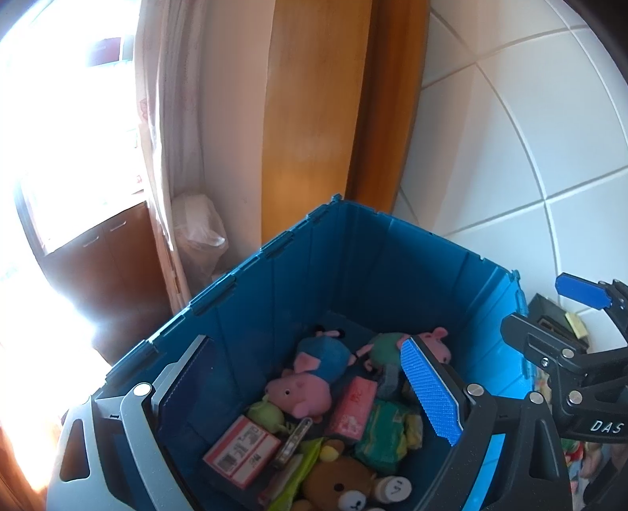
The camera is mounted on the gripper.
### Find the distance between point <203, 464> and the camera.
10.4 inches

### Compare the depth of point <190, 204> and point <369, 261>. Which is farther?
point <190, 204>

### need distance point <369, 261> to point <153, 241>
46.1 inches

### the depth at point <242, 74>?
31.9 inches

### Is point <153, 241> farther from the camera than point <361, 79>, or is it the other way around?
point <153, 241>

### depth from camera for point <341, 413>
13.3 inches

